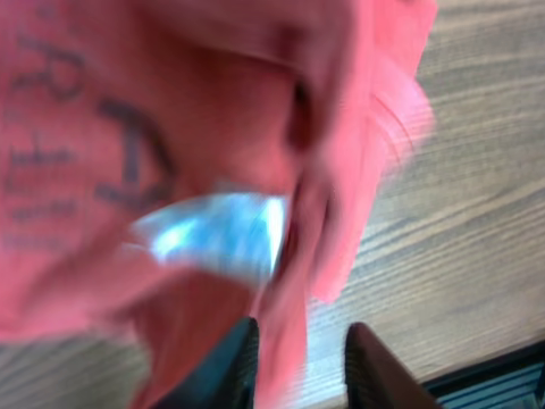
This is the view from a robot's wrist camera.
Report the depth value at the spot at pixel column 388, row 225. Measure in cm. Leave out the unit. 24.4
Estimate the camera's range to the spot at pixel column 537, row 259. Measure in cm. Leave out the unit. 28.6
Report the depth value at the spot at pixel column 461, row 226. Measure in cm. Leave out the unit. 25.5
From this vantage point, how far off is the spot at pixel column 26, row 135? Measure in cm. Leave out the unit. 18.0
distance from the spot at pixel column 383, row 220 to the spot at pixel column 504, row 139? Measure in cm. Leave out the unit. 9.4
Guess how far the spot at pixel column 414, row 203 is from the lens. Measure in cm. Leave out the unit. 23.7
